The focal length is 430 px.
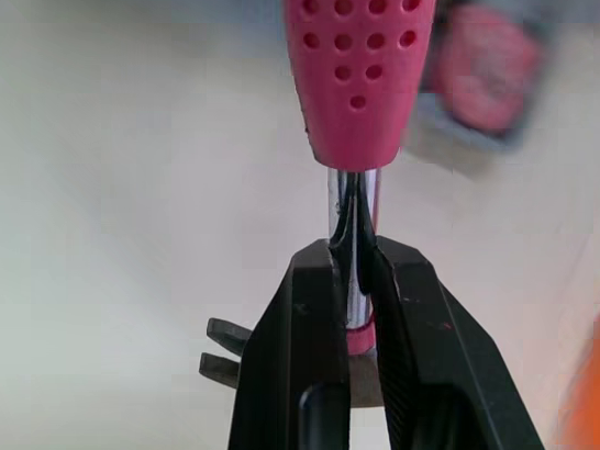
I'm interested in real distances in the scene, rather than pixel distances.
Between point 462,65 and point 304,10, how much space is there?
0.169m

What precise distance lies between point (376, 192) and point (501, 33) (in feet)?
0.578

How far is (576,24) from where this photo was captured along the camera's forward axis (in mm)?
230

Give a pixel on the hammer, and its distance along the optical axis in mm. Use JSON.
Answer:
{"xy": [362, 52], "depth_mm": 69}

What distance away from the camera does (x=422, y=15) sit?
6.7 centimetres

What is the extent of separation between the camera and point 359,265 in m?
0.094

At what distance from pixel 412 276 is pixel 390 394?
0.020 m

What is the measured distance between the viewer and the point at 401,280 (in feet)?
0.242

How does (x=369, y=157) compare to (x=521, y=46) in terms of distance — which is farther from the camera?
(x=521, y=46)

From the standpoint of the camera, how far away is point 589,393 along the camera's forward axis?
1.013 ft

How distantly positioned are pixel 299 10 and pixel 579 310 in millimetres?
332

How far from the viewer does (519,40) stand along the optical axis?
0.221 meters

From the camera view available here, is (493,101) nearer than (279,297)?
No

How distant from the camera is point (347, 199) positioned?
9.0 cm

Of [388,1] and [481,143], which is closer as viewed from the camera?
[388,1]

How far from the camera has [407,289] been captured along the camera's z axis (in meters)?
0.071

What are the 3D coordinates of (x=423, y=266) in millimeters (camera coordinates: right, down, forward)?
(22, 8, 78)

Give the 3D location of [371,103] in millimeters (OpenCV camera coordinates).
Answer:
(13, -21, 75)
